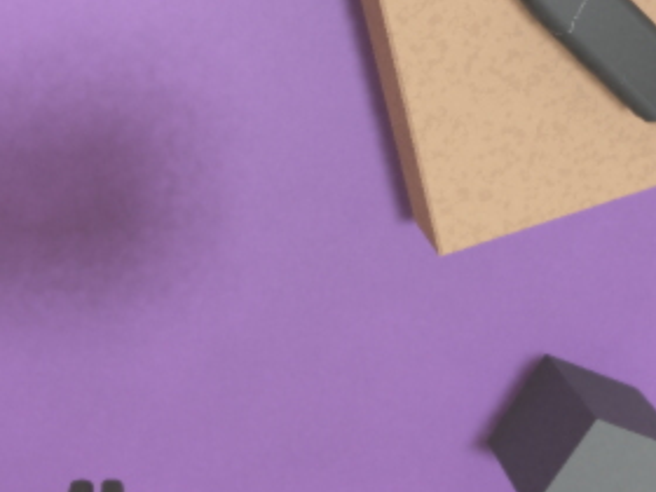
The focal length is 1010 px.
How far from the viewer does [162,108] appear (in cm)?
22.3

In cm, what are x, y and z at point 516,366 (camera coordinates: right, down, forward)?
(4.9, 3.2, 27.3)

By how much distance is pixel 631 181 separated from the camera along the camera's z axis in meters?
0.232

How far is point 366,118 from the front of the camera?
235mm

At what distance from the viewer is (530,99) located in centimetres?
21.9

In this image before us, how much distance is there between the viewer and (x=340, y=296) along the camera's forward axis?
253 millimetres

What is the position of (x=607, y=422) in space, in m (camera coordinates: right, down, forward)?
(0.065, 0.042, 0.248)

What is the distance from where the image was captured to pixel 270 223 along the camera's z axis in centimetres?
24.1

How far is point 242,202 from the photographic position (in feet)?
0.777

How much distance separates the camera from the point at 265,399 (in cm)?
26.2

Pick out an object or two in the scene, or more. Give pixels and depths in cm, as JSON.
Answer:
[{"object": "cube", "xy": [589, 451], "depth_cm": 25.1}, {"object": "plug", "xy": [617, 43], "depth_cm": 20.6}]
